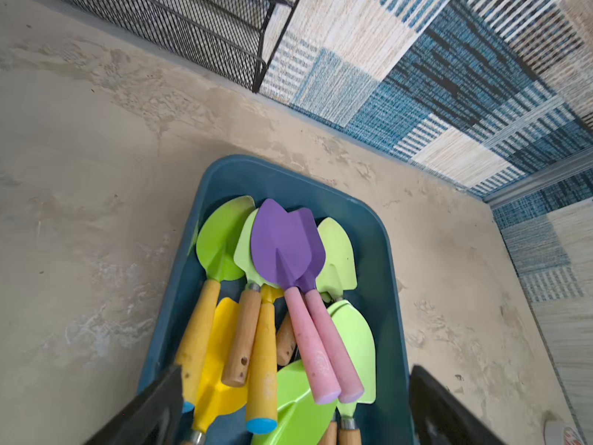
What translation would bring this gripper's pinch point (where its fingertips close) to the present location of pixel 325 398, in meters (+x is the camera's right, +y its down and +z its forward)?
(0.025, 0.096, 0.124)

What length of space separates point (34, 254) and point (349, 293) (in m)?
0.331

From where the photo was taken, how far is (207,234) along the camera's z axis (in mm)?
270

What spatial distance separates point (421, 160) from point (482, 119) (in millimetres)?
143

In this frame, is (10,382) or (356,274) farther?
(356,274)

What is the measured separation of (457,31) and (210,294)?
50.3 cm

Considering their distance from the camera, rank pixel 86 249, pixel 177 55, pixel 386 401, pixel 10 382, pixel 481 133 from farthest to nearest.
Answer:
1. pixel 481 133
2. pixel 177 55
3. pixel 386 401
4. pixel 86 249
5. pixel 10 382

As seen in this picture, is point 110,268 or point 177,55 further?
point 177,55

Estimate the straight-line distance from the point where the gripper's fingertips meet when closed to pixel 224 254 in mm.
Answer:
199

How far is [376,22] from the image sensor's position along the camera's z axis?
370 millimetres

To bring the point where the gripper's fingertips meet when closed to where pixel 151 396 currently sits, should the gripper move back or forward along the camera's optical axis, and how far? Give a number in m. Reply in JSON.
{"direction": "back", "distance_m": 0.022}

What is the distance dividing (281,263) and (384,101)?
0.388 metres

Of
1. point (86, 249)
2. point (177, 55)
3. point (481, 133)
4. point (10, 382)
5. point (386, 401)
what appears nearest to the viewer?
point (10, 382)

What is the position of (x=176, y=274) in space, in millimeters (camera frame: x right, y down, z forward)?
(-94, 38, 198)

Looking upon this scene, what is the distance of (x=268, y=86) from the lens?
0.422 metres

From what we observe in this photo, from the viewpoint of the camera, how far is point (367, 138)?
0.567m

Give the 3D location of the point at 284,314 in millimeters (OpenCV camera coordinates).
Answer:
(-14, 101, 297)

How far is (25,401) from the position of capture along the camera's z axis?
188 mm

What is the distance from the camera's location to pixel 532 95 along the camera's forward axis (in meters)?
0.475

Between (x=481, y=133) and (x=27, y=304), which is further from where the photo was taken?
(x=481, y=133)

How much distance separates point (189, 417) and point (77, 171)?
0.245 metres

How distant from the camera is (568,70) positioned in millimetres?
430

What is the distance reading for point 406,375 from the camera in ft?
0.882

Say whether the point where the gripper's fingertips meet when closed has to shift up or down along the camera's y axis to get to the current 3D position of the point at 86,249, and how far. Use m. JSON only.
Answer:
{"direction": "up", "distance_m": 0.024}

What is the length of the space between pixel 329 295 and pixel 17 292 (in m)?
0.298

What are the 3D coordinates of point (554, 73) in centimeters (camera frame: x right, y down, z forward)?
(46.7, -25.2, 43.5)

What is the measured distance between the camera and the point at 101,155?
0.267 m
